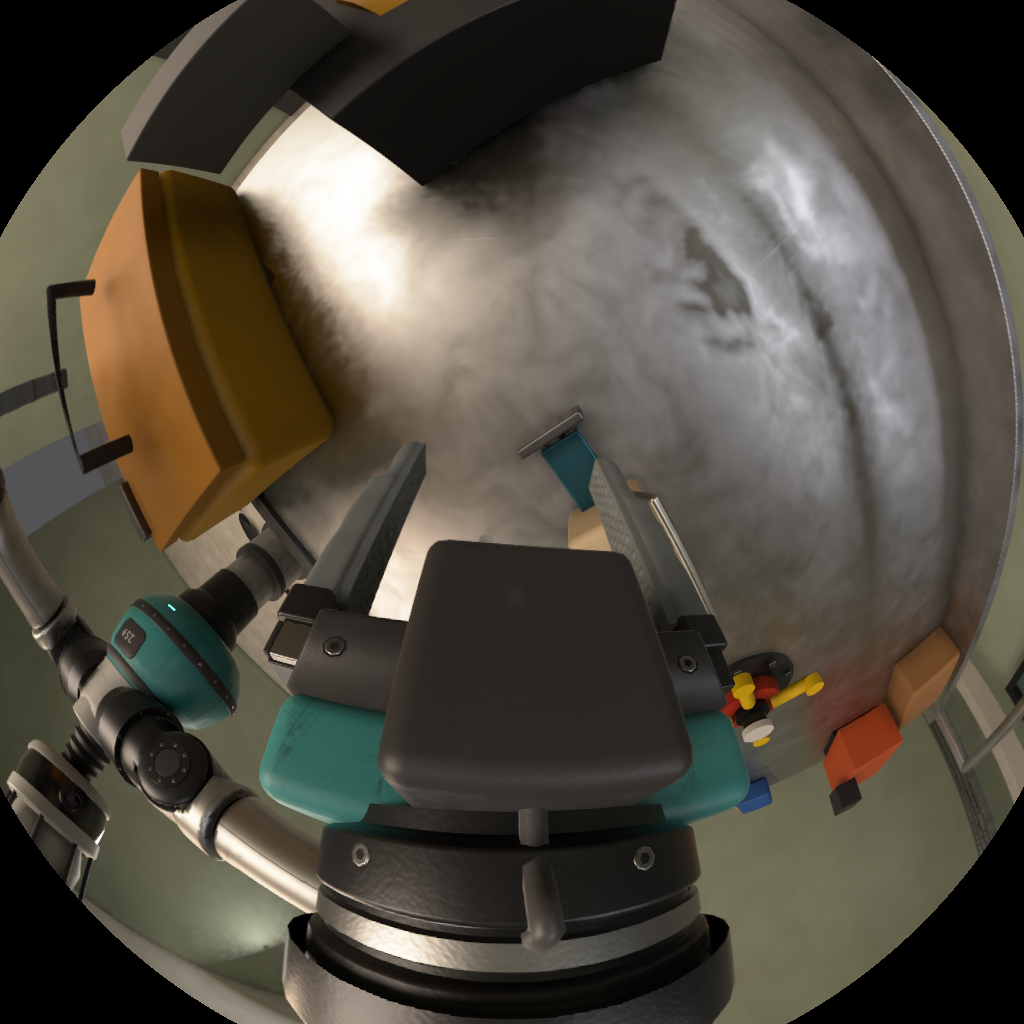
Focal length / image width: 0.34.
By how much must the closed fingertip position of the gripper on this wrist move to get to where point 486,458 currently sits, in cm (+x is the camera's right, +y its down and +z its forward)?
(-2.1, -2.3, 12.8)

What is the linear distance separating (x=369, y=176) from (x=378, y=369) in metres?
0.19

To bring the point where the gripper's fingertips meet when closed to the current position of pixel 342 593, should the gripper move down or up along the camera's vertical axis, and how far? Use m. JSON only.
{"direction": "down", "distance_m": 0.043}

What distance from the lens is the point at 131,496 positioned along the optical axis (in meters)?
0.19

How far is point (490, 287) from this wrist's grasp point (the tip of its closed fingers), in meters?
0.17

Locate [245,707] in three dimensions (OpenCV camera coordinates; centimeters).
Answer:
(-230.3, 168.9, 207.1)

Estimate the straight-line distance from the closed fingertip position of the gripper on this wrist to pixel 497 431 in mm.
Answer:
124

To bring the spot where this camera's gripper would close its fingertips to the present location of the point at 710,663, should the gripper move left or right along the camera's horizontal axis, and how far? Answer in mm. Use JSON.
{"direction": "right", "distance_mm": 41}

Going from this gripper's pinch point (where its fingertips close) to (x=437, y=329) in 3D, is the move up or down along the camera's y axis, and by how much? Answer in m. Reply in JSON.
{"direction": "up", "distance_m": 0.125}

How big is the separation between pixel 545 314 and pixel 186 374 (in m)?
0.26

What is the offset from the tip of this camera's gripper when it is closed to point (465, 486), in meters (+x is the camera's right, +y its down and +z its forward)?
(-0.040, 0.000, 0.142)

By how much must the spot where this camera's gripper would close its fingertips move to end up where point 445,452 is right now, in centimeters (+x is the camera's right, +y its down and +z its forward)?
(-5.7, -2.9, 13.1)

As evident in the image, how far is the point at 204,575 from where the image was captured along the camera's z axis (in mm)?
1985

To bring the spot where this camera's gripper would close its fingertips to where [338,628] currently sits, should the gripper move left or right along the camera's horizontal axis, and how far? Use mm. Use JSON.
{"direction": "left", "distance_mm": 32}

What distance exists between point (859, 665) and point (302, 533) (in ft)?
2.85

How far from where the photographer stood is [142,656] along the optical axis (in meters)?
0.23

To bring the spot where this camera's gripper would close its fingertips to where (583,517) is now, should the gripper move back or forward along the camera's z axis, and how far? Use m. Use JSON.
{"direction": "forward", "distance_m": 0.105}

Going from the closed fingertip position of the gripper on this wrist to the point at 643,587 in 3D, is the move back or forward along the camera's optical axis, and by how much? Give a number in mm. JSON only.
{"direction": "back", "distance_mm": 68}

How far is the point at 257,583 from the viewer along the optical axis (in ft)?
1.54

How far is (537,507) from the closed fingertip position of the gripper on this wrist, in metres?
0.14
